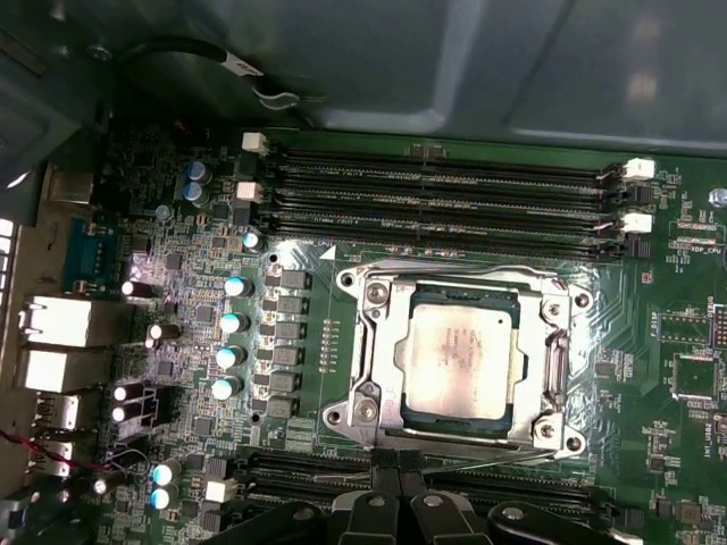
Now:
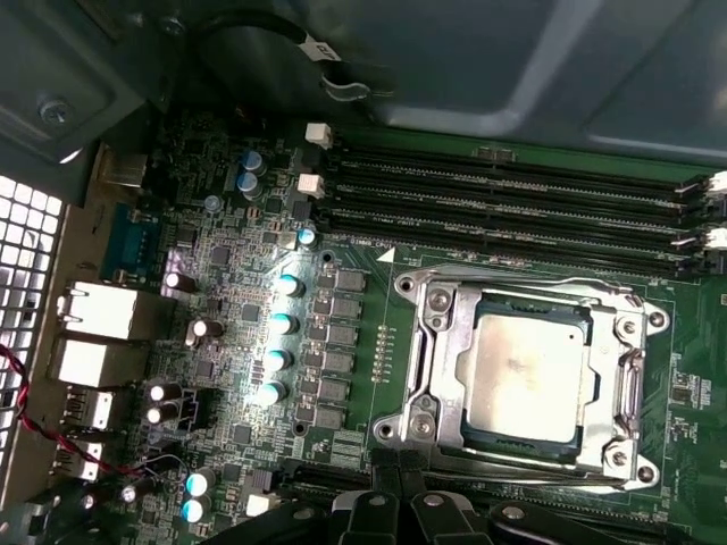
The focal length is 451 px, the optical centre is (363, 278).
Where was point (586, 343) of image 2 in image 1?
[514, 326]
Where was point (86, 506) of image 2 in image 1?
[63, 500]
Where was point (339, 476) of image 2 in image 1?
[293, 460]
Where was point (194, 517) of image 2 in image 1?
[162, 504]
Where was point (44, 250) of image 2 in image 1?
[0, 269]
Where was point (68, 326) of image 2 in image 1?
[30, 338]
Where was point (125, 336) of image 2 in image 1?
[83, 344]
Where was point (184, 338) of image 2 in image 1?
[144, 341]
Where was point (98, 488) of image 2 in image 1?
[73, 483]
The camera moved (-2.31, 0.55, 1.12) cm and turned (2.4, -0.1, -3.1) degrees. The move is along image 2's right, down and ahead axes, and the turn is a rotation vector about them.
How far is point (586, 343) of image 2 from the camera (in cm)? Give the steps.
Same point in image 1: (514, 326)
Lens distortion: small
With the camera's turn undone = (514, 326) rotated by (-2.4, 0.1, 3.1) degrees = (512, 353)
Parallax in x = 512 − 586 = -74 px
Pixels from centre = 512 − 363 = 149 px
Depth = (focal length × move right − pixels from centre × move ahead) / parallax = (451 × (-2.31) − 149 × 1.12) / (-74) = (-1041.81 − 166.88) / (-74) = -1208.69 / (-74) = 16.3 cm
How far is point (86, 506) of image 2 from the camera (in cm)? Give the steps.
Same point in image 1: (63, 500)
Lens distortion: small
With the camera's turn undone = (63, 500) rotated by (-2.4, 0.1, 3.1) degrees = (45, 507)
Parallax in x = 45 − 86 = -41 px
Pixels from centre = 45 − 363 = -318 px
Depth = (focal length × move right − pixels from centre × move ahead) / parallax = (451 × (-2.31) − (-318) × 1.12) / (-41) = (-1041.81 − (-356.16)) / (-41) = -685.65 / (-41) = 16.7 cm
